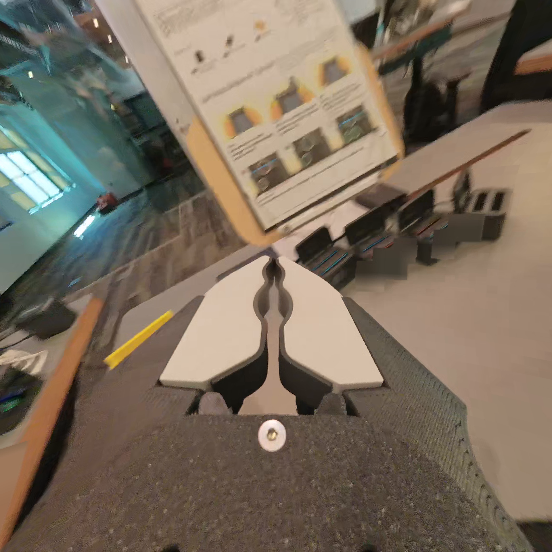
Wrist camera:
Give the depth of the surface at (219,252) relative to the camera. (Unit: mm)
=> I'd say 2109 mm.
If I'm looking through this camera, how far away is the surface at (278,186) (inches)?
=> That's 15.8 in.
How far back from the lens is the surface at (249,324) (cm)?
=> Somewhere near 8.1 cm.
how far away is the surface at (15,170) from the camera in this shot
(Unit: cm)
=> Roughly 473.3 cm from the viewpoint.
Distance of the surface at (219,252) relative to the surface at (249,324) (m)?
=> About 2.103 m.
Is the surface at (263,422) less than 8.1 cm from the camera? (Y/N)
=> Y
